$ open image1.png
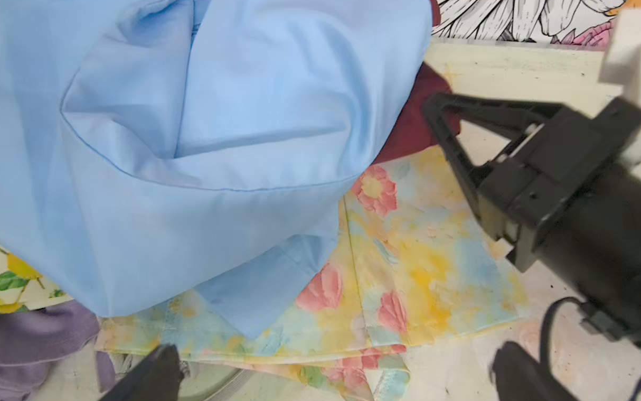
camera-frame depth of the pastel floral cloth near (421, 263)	29.5 centimetres
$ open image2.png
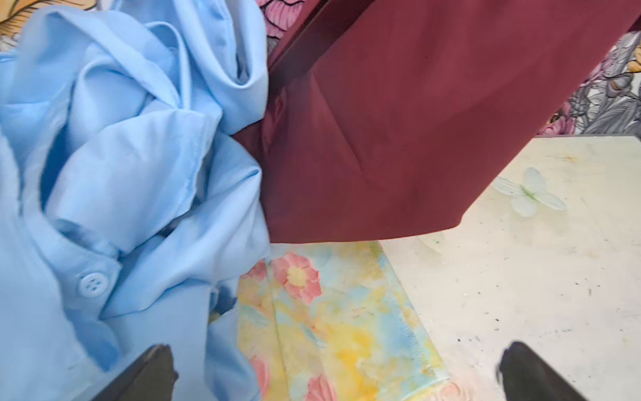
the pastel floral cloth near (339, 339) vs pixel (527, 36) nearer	pixel (527, 36)
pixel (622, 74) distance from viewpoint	56.7 centimetres
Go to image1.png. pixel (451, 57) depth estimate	40.9 centimetres
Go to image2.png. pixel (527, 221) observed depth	46.1 centimetres
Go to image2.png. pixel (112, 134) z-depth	15.7 centimetres
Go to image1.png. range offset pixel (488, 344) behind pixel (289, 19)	6.4 centimetres
